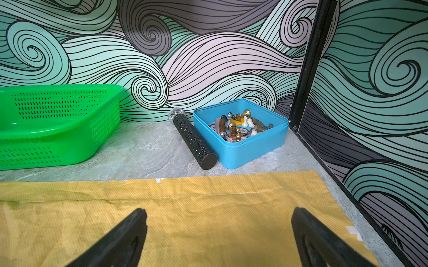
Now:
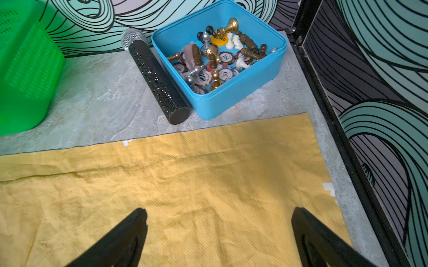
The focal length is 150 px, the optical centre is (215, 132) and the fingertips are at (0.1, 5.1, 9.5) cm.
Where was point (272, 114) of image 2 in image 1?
[285, 169]
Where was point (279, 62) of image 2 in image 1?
[284, 134]
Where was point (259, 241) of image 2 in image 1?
out of view
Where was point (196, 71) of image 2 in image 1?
[221, 135]
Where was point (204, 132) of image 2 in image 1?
[228, 177]
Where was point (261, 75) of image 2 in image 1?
[272, 138]
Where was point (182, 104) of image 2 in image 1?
[212, 151]
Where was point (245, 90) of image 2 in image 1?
[261, 149]
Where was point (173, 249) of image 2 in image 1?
out of view
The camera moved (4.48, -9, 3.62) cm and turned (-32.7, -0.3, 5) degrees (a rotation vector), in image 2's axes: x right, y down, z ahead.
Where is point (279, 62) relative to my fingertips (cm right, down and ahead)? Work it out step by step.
Same point in image 1: (284, 134)
Lens distortion: small, but non-square pixels can throw off triangulation
Depth ≈ 26.1 cm
Right of the camera ≈ 11.1 cm
Down from the camera ≈ -11.4 cm
Offset = (right, down, depth) - fingertips = (11.1, -11.4, 26.1) - (0.1, 5.1, 9.5) = (11.0, -16.5, 16.6) cm
Is that point where the fingertips would close? no
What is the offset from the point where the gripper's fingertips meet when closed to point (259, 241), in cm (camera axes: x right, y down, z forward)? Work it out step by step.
Same point in image 1: out of view, so can't triangulate
Depth ≈ 18.8 cm
Right of the camera ≈ 5.5 cm
Down from the camera ≈ 12.9 cm
Offset = (right, down, depth) - fingertips = (5.5, 12.9, 18.8) - (0.1, 5.1, 9.5) = (5.4, 7.8, 9.3) cm
Is that point where the fingertips would close? no
